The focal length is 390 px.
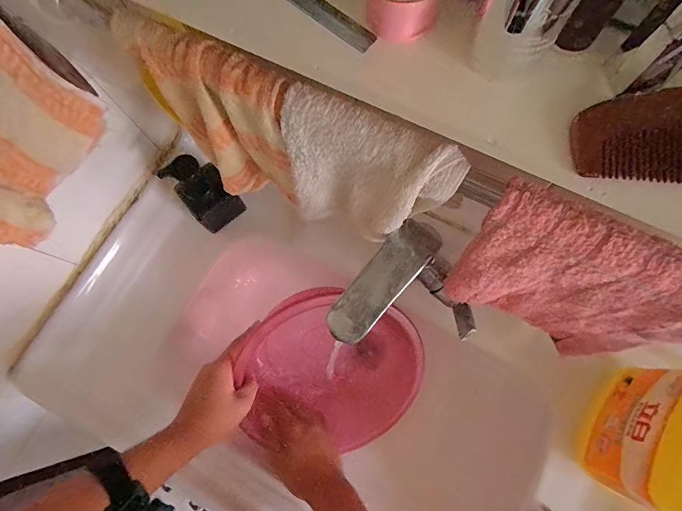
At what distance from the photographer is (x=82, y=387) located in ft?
1.72

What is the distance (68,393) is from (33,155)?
1.129 ft

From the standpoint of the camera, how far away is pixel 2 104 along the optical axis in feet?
0.96

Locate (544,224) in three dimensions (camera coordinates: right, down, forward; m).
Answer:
(0.132, -0.020, 0.250)

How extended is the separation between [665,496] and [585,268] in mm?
248

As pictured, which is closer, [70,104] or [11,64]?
[11,64]

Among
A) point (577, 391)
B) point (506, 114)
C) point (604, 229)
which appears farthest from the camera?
point (577, 391)

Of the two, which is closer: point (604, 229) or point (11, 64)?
point (604, 229)

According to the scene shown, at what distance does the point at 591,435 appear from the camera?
0.46 metres

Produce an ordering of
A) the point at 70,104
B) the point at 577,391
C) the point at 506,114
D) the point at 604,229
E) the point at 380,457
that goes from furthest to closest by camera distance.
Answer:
the point at 380,457
the point at 577,391
the point at 70,104
the point at 604,229
the point at 506,114

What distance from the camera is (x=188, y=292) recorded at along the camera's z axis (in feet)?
1.90

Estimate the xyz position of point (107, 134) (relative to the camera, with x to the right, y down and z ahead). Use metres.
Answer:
(-0.285, -0.147, 0.473)

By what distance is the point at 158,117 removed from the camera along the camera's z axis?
0.54m

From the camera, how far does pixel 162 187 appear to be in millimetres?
567

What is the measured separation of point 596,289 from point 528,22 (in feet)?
0.65

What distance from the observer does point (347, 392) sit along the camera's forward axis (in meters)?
0.60

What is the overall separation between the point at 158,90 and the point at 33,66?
3.43 inches

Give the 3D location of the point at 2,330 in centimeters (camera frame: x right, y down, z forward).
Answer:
(-42.2, 9.4, 48.3)

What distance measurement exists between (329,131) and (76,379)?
0.50m

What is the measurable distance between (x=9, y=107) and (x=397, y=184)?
0.30 meters

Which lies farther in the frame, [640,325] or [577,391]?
[577,391]

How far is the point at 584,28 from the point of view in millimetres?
187

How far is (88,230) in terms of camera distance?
52.6cm
